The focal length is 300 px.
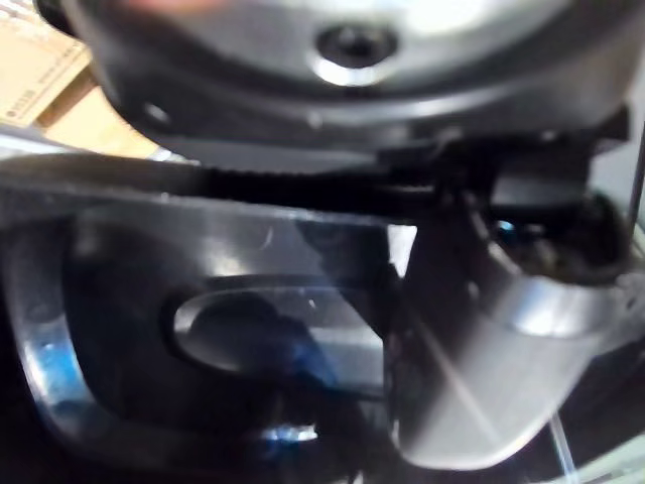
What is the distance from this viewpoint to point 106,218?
0.11 m

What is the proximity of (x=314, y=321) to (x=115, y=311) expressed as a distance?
0.08 metres

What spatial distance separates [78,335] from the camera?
0.13 m

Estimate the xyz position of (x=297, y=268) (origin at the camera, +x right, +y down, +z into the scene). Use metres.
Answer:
(-0.014, 0.004, 0.106)

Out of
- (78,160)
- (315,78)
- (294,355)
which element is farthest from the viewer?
(294,355)

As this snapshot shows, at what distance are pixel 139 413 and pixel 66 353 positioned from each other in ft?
0.14

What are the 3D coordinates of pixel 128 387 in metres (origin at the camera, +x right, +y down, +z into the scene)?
(-0.095, 0.059, 0.139)

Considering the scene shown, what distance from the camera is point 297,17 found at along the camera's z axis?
1.64 inches

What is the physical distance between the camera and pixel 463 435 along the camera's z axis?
61 mm

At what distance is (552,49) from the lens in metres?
0.04

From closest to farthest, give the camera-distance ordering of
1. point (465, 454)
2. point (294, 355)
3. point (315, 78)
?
point (315, 78)
point (465, 454)
point (294, 355)

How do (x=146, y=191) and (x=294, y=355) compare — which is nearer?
(x=146, y=191)

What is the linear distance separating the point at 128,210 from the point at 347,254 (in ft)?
0.25

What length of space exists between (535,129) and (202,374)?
0.14 m

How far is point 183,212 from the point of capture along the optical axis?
101 mm

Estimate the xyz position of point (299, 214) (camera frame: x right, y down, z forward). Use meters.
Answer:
(-0.009, -0.011, 0.073)

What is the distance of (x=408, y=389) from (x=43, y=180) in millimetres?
110

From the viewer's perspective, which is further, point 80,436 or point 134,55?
point 80,436

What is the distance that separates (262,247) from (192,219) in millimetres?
25

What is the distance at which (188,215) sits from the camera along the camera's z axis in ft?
0.33

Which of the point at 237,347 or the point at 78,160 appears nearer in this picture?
the point at 78,160

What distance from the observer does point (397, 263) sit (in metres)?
0.10

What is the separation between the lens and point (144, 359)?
0.13m
